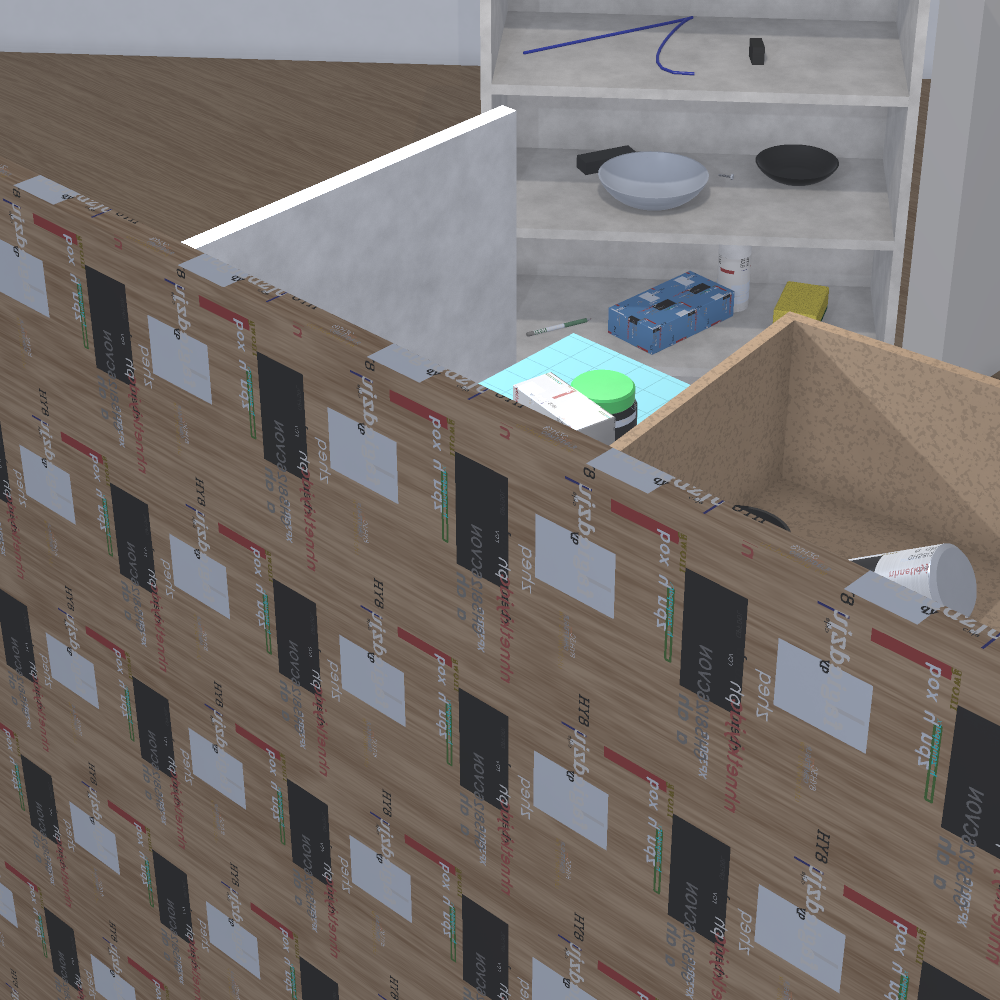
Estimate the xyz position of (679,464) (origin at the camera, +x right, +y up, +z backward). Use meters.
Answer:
(0.153, 0.030, -1.927)

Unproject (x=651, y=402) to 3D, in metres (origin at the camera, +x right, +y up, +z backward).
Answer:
(0.150, 0.096, -2.231)

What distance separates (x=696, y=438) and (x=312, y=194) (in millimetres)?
459

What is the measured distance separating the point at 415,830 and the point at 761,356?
77.4 cm

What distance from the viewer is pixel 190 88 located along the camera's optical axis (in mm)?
5220

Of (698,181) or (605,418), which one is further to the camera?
(698,181)

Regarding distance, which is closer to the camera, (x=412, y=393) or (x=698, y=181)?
(x=412, y=393)

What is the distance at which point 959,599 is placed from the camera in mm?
1813

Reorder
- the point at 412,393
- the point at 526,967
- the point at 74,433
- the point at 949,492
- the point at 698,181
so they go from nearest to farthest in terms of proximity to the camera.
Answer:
1. the point at 412,393
2. the point at 526,967
3. the point at 74,433
4. the point at 949,492
5. the point at 698,181

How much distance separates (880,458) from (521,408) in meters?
0.946

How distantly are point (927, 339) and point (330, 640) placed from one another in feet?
9.063

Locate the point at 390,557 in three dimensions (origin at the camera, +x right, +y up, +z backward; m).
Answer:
(-0.060, -0.032, -1.245)

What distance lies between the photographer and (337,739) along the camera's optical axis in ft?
4.468

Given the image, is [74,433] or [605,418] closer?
[74,433]

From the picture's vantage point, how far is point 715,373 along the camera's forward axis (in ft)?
6.358

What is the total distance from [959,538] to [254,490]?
35.14 inches

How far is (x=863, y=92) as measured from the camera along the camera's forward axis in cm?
335.1

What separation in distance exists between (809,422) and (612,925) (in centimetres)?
90.1

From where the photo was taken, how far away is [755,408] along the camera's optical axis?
6.603 feet

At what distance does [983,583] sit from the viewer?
1965mm

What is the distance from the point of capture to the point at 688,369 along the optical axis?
361.9 cm

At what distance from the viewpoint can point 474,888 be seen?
132.2cm

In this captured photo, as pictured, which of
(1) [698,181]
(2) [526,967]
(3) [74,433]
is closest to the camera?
(2) [526,967]
